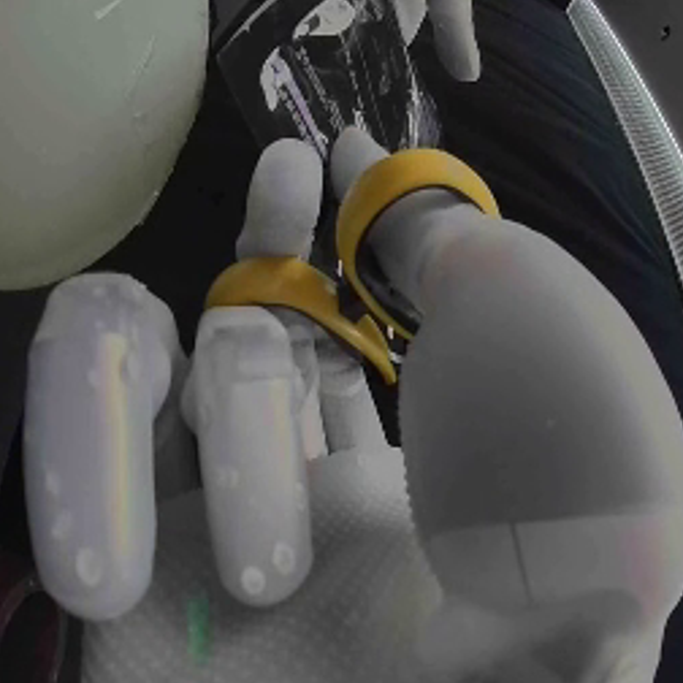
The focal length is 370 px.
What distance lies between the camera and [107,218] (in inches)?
4.64

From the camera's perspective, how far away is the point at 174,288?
2.029 ft

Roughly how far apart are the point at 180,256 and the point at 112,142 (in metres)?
0.590

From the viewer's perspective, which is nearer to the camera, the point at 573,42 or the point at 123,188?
the point at 123,188

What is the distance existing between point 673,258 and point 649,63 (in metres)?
0.897

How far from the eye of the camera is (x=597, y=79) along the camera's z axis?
1.548 metres

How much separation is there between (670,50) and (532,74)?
78.7 cm

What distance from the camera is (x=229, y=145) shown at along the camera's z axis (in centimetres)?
75.2

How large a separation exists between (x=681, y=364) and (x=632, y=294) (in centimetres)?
28.6

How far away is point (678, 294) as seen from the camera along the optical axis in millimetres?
1039

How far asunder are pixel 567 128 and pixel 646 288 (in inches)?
24.68

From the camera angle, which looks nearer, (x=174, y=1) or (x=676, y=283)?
(x=174, y=1)

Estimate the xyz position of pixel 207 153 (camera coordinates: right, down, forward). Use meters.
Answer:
(-0.301, -0.318, 0.732)

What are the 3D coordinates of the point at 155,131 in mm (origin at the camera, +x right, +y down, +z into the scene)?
(-68, -57, 114)

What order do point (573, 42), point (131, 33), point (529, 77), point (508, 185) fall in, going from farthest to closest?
point (573, 42) > point (529, 77) > point (508, 185) > point (131, 33)

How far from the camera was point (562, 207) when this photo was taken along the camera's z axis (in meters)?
1.014

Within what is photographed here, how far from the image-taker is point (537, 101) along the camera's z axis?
1217 millimetres

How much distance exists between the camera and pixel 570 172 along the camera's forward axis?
1100mm

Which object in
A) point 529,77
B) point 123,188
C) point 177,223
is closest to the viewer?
point 123,188

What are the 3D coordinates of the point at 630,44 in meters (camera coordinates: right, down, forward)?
(1.569, -1.275, 1.307)

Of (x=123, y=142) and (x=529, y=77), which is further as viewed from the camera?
(x=529, y=77)

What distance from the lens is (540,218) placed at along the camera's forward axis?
0.959 meters
